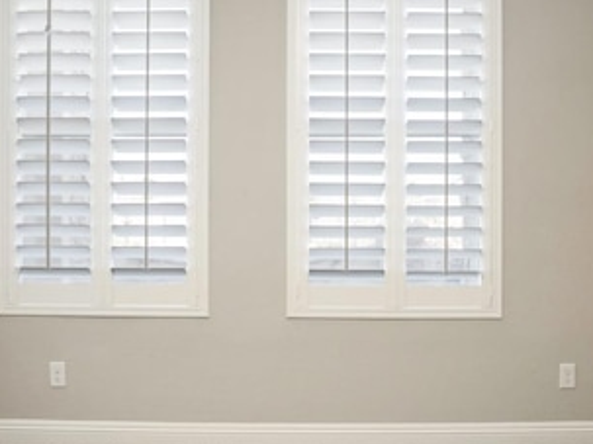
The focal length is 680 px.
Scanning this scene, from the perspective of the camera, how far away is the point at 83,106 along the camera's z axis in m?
3.50

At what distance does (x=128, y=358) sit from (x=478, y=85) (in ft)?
7.39

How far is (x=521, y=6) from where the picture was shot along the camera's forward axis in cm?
340

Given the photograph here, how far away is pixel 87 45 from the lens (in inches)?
138

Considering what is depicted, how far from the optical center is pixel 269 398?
11.3ft

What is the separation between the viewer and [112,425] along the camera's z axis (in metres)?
3.50

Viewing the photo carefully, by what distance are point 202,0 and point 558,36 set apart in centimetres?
180

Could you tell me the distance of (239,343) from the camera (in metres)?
3.47

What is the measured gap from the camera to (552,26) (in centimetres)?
340

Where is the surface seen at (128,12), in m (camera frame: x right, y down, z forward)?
(-0.83, -1.04, 3.50)

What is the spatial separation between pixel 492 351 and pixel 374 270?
726mm

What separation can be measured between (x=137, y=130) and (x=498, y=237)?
1887mm

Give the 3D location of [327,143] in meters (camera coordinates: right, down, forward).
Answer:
(0.16, -0.39, 3.44)

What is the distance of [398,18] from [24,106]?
1.92 m

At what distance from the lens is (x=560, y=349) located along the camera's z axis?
11.1 feet

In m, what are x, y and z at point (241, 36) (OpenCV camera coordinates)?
(-0.27, -0.93, 3.49)

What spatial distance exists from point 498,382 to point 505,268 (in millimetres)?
580

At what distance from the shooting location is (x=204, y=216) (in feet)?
11.4
